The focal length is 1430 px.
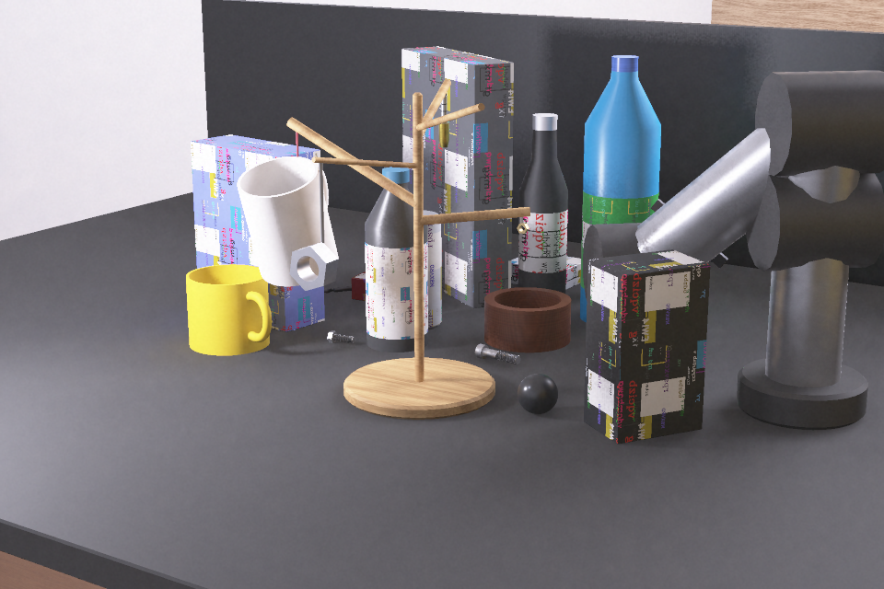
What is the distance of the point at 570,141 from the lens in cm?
207.4

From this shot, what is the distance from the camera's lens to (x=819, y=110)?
1.27 m

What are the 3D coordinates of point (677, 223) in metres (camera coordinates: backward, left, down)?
(-1.403, -0.231, -0.070)

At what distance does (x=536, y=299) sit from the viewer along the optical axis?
5.426 feet

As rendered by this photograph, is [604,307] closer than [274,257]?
Yes

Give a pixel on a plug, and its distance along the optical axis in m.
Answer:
[444,127], 1.507 m

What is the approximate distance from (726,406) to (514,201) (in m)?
0.79

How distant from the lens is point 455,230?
1767mm

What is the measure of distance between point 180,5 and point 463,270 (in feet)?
8.05

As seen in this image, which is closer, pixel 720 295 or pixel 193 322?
pixel 193 322

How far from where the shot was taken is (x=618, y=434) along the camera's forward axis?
1318mm

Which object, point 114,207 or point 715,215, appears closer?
point 715,215

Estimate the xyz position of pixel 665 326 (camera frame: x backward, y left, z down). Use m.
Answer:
(-1.309, -0.205, 0.029)

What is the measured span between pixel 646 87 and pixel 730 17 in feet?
10.99

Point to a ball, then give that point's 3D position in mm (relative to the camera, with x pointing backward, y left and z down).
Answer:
(538, 393), at (-1375, -93, 95)

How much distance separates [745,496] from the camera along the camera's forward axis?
120.7cm

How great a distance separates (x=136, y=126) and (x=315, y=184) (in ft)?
8.75

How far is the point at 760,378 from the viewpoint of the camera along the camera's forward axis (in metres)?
1.39

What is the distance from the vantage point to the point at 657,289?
129.5 centimetres
